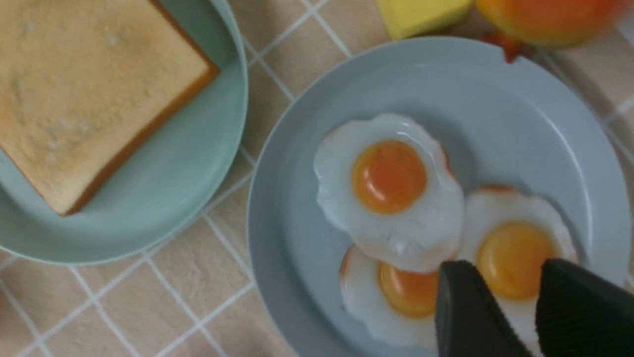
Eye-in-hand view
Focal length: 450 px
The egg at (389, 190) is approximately 90 mm in width.
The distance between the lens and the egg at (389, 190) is 228 mm.
